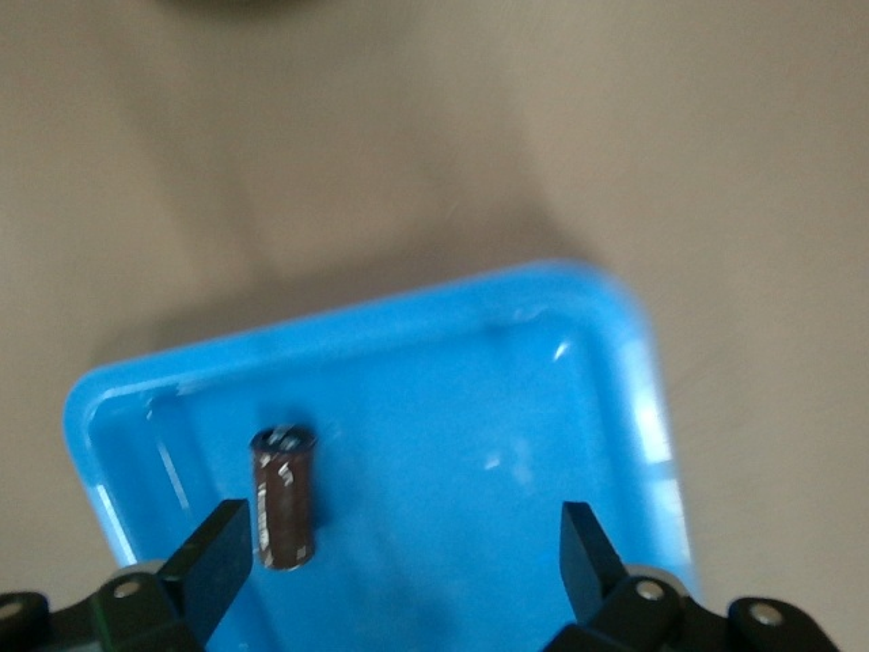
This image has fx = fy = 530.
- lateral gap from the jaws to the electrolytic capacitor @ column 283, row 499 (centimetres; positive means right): -6.1
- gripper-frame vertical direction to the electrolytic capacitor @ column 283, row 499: down
